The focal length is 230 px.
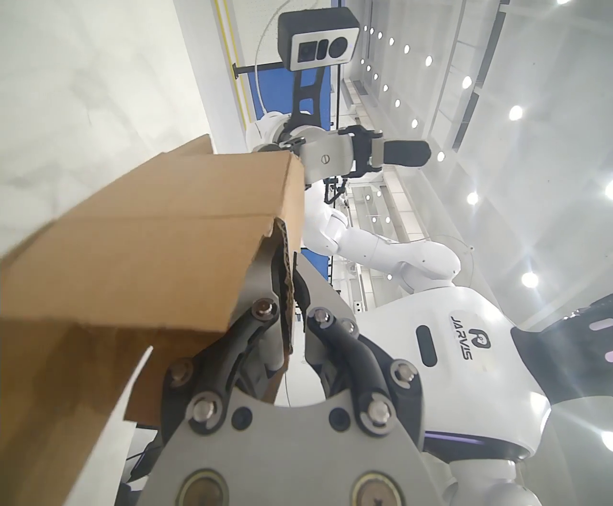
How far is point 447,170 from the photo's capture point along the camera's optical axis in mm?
4808

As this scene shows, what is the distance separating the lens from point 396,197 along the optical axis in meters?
6.023

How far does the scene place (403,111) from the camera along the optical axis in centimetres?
571.3

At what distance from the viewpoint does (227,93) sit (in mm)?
2301

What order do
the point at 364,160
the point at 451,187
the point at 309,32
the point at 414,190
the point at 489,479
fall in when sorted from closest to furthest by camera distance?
the point at 309,32, the point at 364,160, the point at 489,479, the point at 451,187, the point at 414,190

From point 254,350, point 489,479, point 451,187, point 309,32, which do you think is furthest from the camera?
point 451,187

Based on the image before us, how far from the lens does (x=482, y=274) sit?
4.076 m

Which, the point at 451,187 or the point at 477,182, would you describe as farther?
the point at 451,187

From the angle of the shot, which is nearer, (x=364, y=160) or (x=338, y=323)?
(x=338, y=323)

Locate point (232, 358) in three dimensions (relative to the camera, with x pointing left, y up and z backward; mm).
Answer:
(19, -32, -72)

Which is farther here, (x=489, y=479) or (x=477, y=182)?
(x=477, y=182)

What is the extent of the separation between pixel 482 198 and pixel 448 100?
7.052 ft

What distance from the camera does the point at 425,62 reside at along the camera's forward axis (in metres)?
4.731

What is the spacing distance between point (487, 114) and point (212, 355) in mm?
5581

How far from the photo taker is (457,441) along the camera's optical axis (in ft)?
1.026

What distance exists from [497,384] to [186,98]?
29.40 inches

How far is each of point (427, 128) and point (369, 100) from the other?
2.297 m

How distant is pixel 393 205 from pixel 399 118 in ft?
7.557

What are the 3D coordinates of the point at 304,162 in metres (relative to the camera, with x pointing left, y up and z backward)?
(-0.011, 0.090, -0.217)

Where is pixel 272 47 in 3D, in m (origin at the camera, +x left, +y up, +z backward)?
(0.214, 2.167, -2.262)

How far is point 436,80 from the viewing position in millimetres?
4574

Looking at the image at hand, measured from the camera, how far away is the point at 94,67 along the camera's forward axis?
0.806 ft

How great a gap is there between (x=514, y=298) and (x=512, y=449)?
4.576 meters
